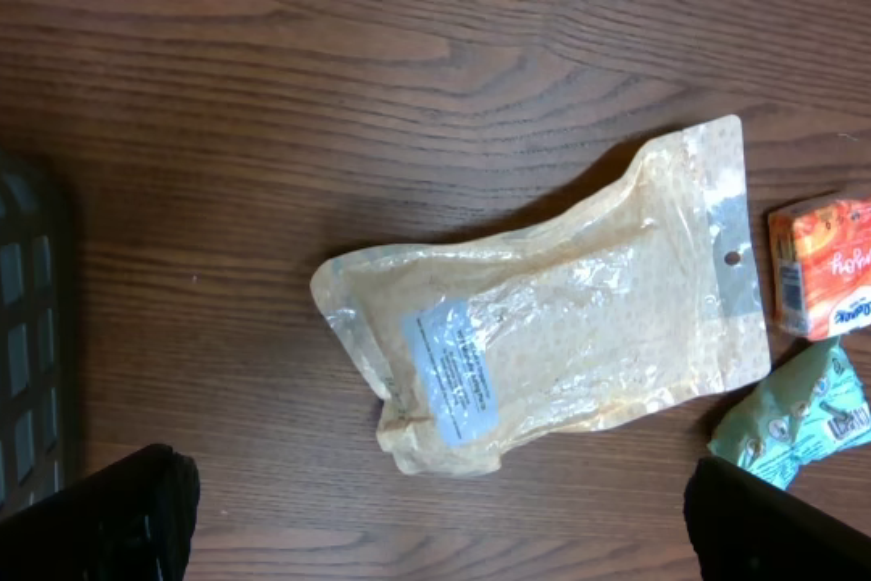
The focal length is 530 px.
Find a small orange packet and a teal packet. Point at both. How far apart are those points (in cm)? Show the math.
Small orange packet: at (829, 236), depth ≈ 28.0 cm
Teal packet: at (805, 418), depth ≈ 29.7 cm
Offset across the image ≈ 10.3 cm
Depth offset = 29.7 − 28.0 = 1.7 cm
Distance = √(offset across the image² + depth offset²) = √(10.3² + 1.7²) = 10.4 cm
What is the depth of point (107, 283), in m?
0.268
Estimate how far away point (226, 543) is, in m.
0.311
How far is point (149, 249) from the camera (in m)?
0.266
